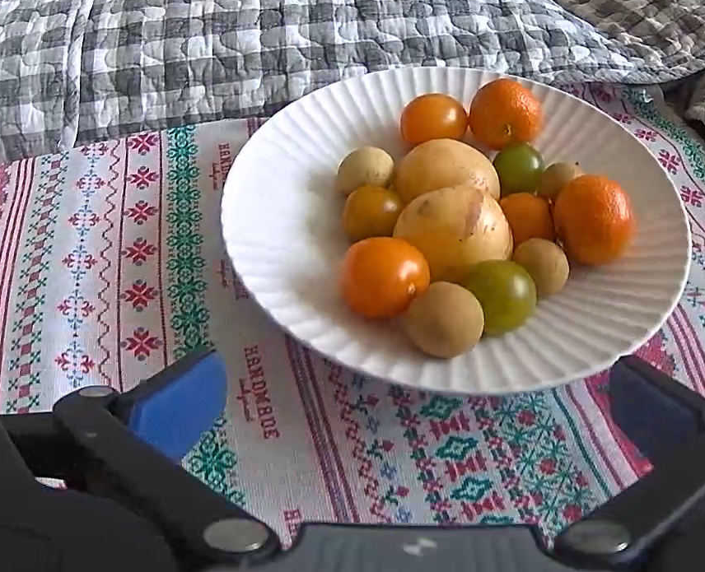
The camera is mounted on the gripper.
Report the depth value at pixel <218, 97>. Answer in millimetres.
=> 351
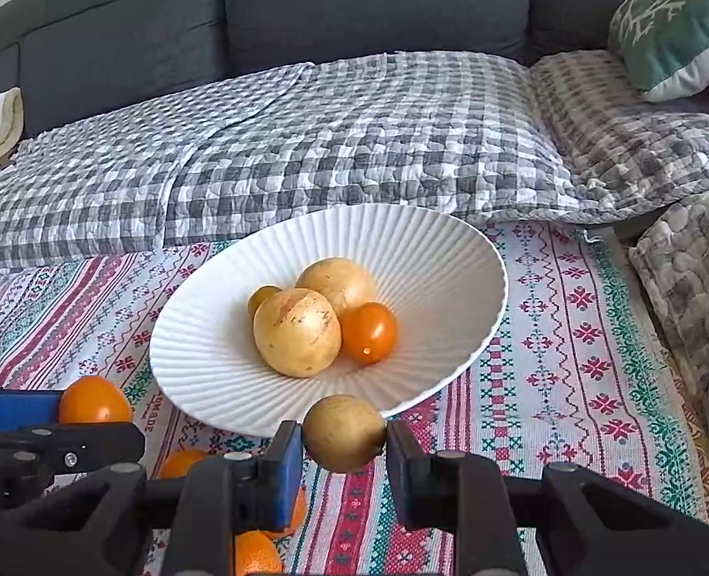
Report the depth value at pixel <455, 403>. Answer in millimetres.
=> 262
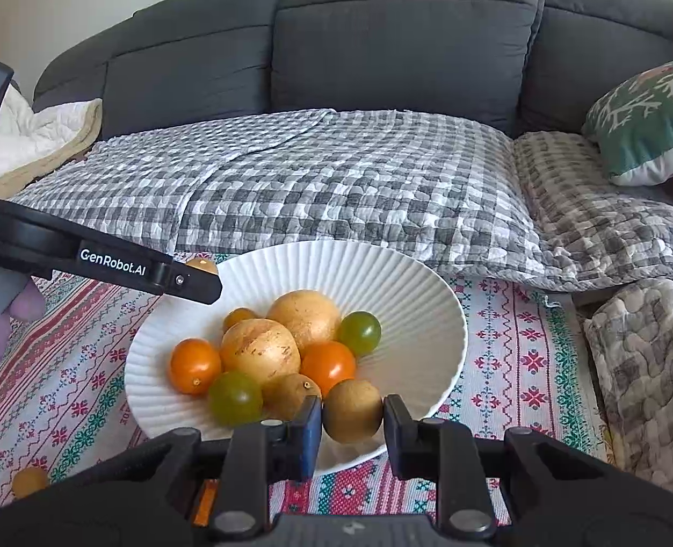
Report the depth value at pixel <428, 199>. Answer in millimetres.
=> 355
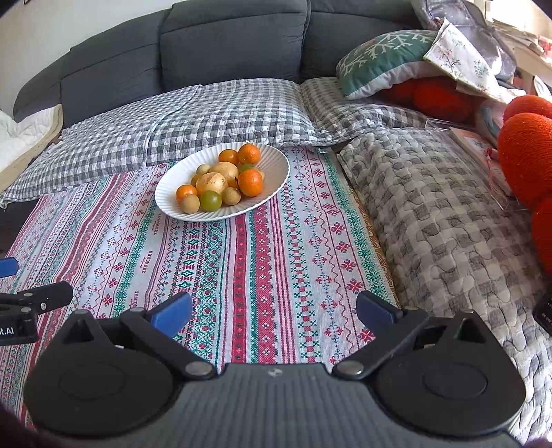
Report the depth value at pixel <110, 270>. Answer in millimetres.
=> 316
